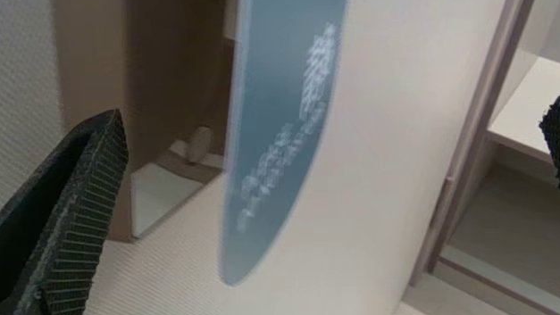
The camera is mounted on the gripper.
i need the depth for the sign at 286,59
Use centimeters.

15.5

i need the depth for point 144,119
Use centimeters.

16.3

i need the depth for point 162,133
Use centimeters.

17.4

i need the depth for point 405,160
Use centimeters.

71.6

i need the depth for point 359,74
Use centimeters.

42.7

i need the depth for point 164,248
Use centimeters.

26.0

